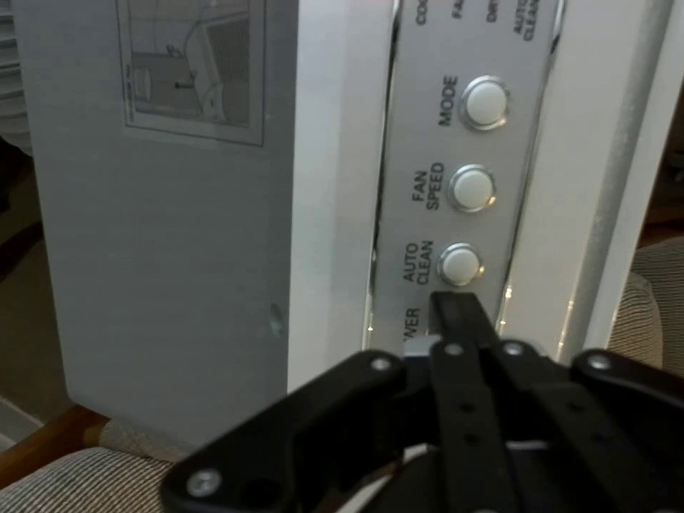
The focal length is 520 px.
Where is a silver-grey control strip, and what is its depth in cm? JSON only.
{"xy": [472, 52], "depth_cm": 14.8}
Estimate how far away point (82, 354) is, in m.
0.241
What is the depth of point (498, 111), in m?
0.153
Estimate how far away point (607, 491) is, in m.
0.077
